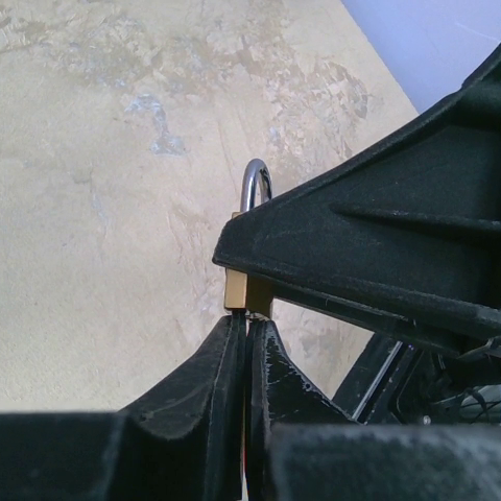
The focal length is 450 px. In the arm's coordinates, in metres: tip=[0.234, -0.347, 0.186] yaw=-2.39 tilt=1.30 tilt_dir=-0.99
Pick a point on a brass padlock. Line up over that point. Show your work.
Brass padlock: pixel (248, 291)
Where the gripper would land: (249, 327)
Gap right in the image ≈ -0.008 m
Gap up in the image ≈ 0.008 m
Image right, in the arm's axes = (cos(yaw), sin(yaw)) = (cos(-2.39), sin(-2.39)) = (-0.731, -0.683)
Image up, in the arm's axes = (-sin(yaw), cos(yaw)) = (0.683, -0.731)
Move = gap right × image right + gap up × image up = -0.008 × (-0.731, -0.683) + 0.008 × (0.683, -0.731) = (0.011, 0.000) m
New position = tip + move = (0.234, -0.347) + (0.011, 0.000) = (0.245, -0.347) m
Length of the move = √(0.011² + 0.000²) = 0.011 m
Lined up before moving (within 0.02 m)? 0.011 < 0.02, so yes
